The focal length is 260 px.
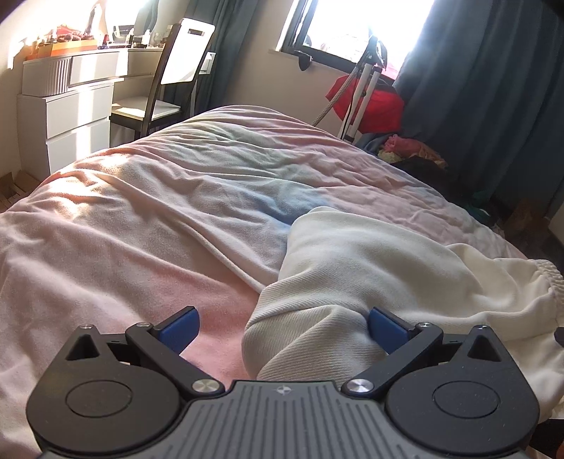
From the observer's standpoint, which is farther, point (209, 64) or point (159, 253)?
point (209, 64)

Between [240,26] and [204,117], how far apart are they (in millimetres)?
1385

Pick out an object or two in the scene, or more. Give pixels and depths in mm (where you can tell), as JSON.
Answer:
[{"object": "cream garment", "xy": [380, 268]}, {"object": "bed", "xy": [141, 225], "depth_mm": 211}]

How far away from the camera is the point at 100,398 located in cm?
4.6

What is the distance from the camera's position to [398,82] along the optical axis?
3.984 feet

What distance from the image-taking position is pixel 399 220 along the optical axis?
43.7cm

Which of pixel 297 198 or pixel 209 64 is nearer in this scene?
pixel 297 198

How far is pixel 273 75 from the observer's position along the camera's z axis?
148.6cm

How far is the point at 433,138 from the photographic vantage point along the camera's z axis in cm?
133.4

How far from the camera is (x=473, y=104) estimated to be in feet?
3.667

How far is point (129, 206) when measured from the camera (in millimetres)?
219

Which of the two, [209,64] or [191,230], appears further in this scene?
[209,64]

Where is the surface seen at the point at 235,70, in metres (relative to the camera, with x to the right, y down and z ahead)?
(-0.339, -1.227, 1.526)

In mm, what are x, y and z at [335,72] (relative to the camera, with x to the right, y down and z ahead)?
(317, -1087, 1370)

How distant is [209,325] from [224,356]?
2.6 centimetres

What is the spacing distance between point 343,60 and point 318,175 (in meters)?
1.427

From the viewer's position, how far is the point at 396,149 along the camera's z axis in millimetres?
1251

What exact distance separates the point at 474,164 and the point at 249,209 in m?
1.687
